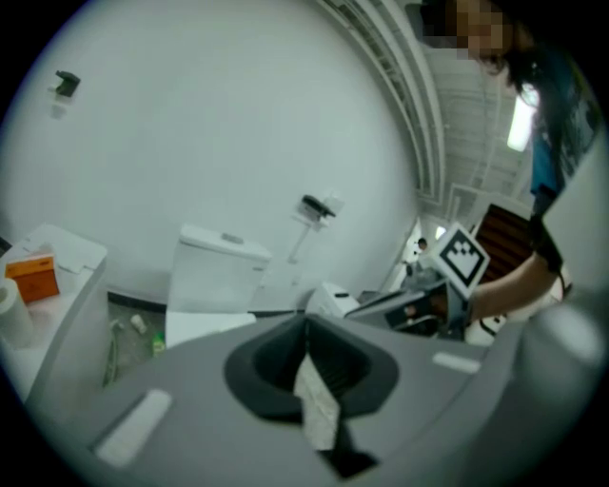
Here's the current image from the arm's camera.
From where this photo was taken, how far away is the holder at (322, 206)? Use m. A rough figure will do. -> 0.97
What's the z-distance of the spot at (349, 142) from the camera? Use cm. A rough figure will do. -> 100
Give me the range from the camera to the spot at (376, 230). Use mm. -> 1806
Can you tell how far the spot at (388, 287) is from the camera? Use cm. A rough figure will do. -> 338
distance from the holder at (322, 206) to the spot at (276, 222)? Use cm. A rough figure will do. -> 33
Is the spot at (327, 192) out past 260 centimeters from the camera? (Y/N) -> N
